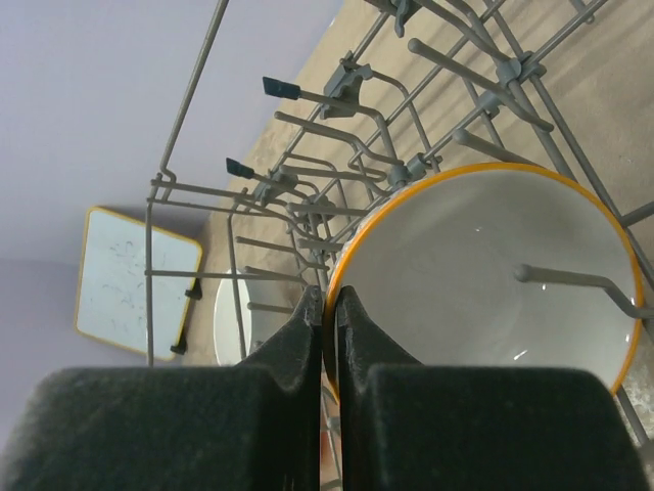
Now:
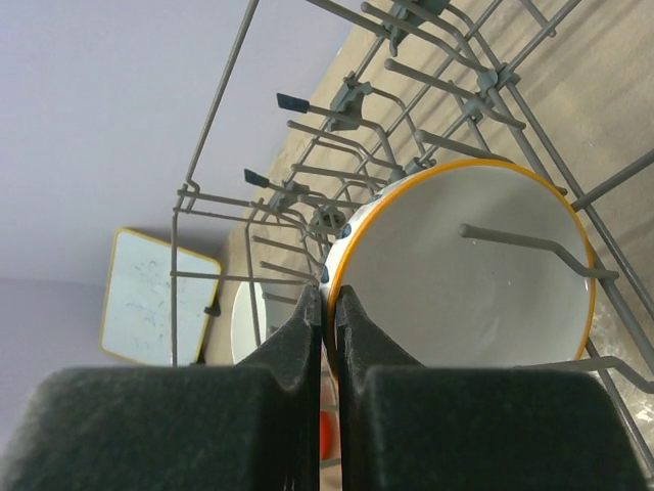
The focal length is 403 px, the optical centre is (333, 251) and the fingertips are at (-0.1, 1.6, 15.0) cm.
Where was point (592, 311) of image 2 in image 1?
[630, 361]
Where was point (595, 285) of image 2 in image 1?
[637, 330]
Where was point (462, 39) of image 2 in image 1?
[477, 20]
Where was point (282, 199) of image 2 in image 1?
[268, 190]
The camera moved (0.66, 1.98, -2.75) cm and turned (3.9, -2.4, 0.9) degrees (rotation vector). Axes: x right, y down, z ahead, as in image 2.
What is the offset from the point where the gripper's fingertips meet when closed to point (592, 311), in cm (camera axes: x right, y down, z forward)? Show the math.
Match in image 1: (630, 361)
Lens distortion: small
Without the rotation = (630, 361) rotated by (-3.9, 2.4, -0.9) degrees = (666, 390)
Shift in y = 390 - 311 = 79 px
Pixels from centre = 390 - 251 = 139 px
Depth = (focal length · move down - pixels from centre · move ahead) / shift = (403 · 1.98 - 139 · (-2.75)) / 79 = (797.94 - (-382.25)) / 79 = 1180.19 / 79 = 14.9 cm
Right of the camera = (x - centre x) · depth / focal length = (592 - 333) · 14.9 / 403 = 9.6 cm
Down from the camera = (y - centre y) · depth / focal length = (311 - 251) · 14.9 / 403 = 2.2 cm
Offset = (right, down, depth) - fingertips = (9.6, 2.2, 14.9) - (-0.1, 1.6, 15.0) = (9.7, 0.6, -0.1) cm
If I closed now, would that point be between the fingertips? no
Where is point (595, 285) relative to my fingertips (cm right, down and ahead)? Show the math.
Match in image 1: (637, 330)
Lens distortion: small
Without the rotation = (637, 330) rotated by (-3.9, 2.4, -0.9) degrees = (671, 357)
Shift in x = 671 - 595 = 76 px
Pixels from centre = 671 - 333 = 338 px
Depth = (focal length · move right - pixels from centre · move ahead) / shift = (403 · 0.66 - 338 · (-2.75)) / 76 = (265.98 - (-929.5)) / 76 = 1195.48 / 76 = 15.7 cm
Right of the camera = (x - centre x) · depth / focal length = (595 - 333) · 15.7 / 403 = 10.2 cm
Down from the camera = (y - centre y) · depth / focal length = (285 - 251) · 15.7 / 403 = 1.3 cm
Offset = (right, down, depth) - fingertips = (10.2, 1.3, 15.7) - (-0.1, 1.6, 15.0) = (10.3, -0.3, 0.7) cm
If I closed now, would that point be between the fingertips? no
